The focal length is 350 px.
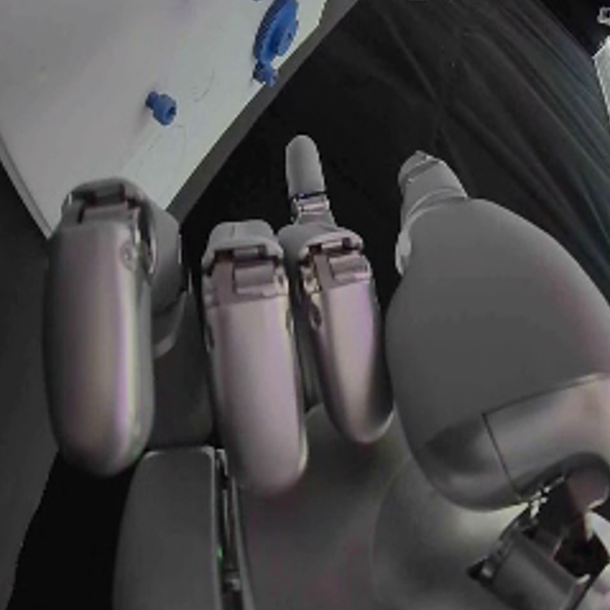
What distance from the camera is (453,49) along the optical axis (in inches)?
40.76

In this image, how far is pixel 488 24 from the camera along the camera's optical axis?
123.6 cm

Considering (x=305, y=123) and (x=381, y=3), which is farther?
(x=381, y=3)

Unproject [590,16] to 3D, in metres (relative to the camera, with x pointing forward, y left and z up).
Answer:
(1.628, -2.240, 1.779)

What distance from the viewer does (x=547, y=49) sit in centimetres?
143.3

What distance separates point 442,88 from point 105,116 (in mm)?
1064

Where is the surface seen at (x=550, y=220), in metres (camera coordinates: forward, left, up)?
(0.910, -0.793, 0.188)

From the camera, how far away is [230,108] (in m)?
0.32

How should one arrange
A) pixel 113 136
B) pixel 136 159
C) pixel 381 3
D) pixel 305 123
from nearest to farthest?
1. pixel 113 136
2. pixel 136 159
3. pixel 305 123
4. pixel 381 3

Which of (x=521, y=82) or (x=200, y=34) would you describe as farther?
(x=521, y=82)

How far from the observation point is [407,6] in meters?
1.01

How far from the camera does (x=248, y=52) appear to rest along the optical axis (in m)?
0.28

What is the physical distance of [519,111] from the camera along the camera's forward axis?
106.3 cm

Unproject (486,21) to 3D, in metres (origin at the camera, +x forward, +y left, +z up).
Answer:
(1.246, -0.851, 1.094)

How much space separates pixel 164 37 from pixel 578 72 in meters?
2.53

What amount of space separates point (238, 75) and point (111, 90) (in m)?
0.18

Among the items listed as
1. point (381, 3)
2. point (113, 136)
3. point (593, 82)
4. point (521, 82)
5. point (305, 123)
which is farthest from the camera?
point (593, 82)

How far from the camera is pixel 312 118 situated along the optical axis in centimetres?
72.5

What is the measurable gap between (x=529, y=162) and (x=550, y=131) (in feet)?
1.06

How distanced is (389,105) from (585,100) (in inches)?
63.59

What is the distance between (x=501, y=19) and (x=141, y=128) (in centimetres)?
195.6

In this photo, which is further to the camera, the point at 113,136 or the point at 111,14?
the point at 113,136

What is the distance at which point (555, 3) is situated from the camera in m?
1.76
